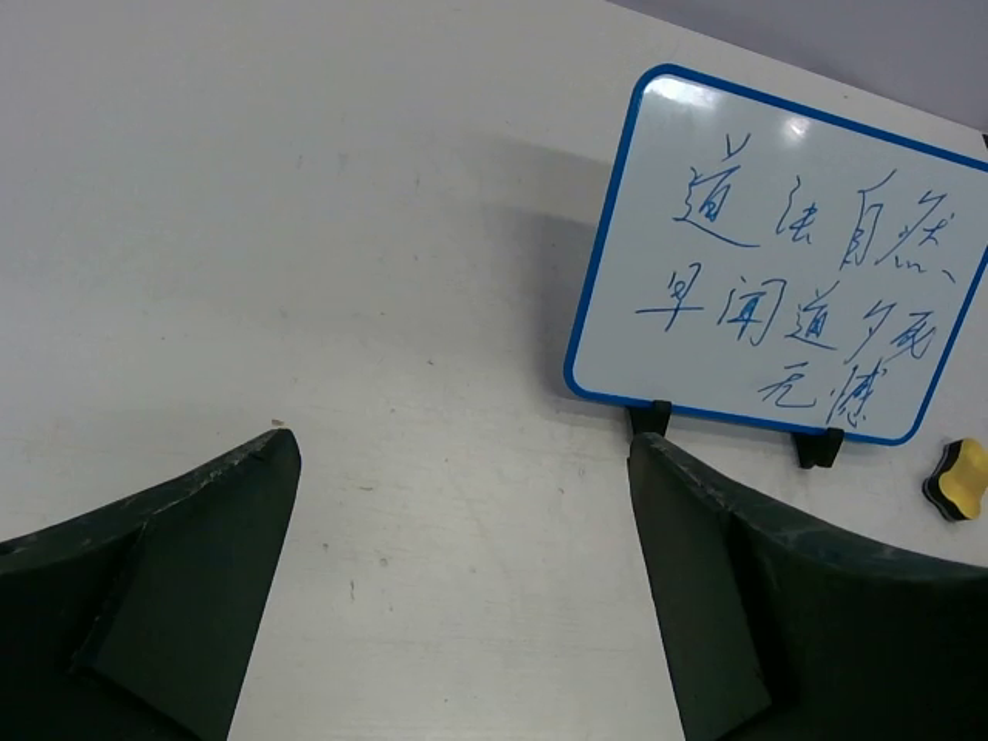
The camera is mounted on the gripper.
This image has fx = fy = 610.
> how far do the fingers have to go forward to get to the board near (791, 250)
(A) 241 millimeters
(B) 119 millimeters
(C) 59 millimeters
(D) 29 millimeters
A
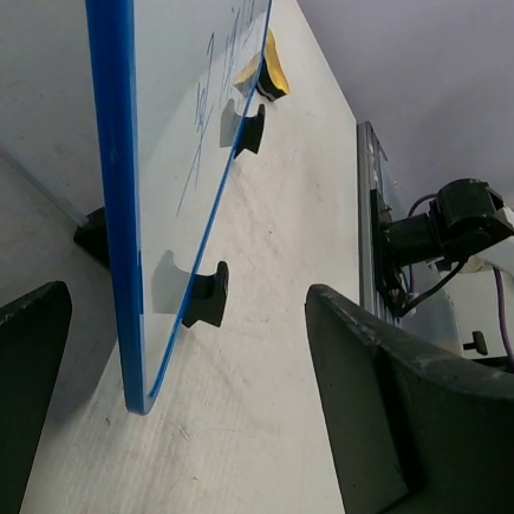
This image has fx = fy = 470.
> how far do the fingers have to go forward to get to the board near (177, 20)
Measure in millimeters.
9 millimeters
